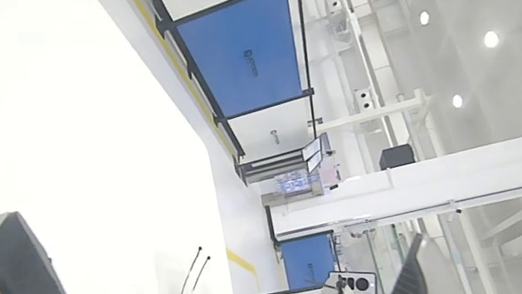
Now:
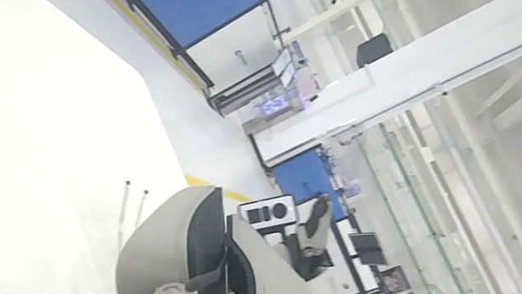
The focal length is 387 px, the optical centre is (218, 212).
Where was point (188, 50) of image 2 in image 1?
[230, 120]
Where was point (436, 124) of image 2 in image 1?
[446, 237]
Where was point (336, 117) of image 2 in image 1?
[351, 209]
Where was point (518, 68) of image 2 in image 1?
out of view
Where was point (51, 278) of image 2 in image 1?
out of view
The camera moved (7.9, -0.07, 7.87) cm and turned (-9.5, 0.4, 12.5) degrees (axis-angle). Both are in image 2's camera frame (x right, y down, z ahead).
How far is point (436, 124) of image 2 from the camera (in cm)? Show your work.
Same point in image 1: (446, 237)
Lens distortion: small
Without the rotation = (446, 237) rotated by (9.5, -0.4, -12.5) degrees = (438, 123)
Shift in x = 438 - 436 = 2 px, too small to triangulate
Depth by eye ≈ 425.7 cm
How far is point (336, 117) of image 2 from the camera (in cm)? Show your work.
Same point in image 1: (351, 209)
Lens distortion: small
Without the rotation = (351, 209) rotated by (9.5, -0.4, -12.5) degrees = (340, 115)
Shift in x = 340 - 336 = 4 px, too small to triangulate
Depth by eye ≈ 321.4 cm
